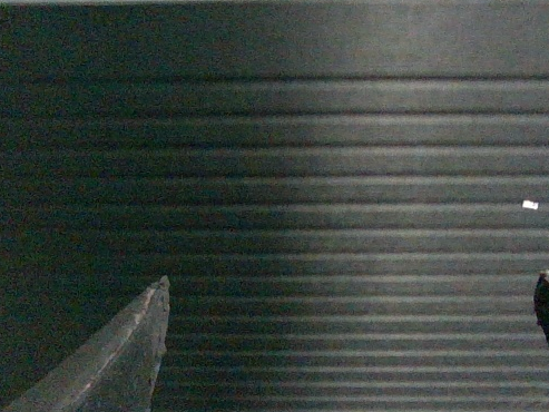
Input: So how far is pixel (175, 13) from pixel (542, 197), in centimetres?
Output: 26.7 centimetres
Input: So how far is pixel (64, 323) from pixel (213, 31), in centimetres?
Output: 26.7 centimetres
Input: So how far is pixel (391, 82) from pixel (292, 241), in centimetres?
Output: 13.3 centimetres
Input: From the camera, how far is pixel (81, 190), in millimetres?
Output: 321 millimetres
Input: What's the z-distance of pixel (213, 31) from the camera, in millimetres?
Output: 257 millimetres
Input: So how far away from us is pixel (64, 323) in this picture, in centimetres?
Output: 38.1 centimetres
